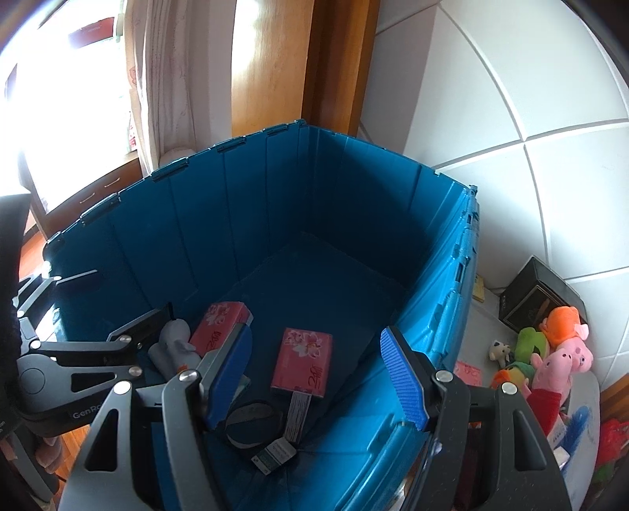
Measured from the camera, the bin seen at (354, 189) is twenty inches away.
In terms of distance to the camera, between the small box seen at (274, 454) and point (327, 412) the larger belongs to point (327, 412).
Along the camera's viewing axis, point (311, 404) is fourteen inches out.
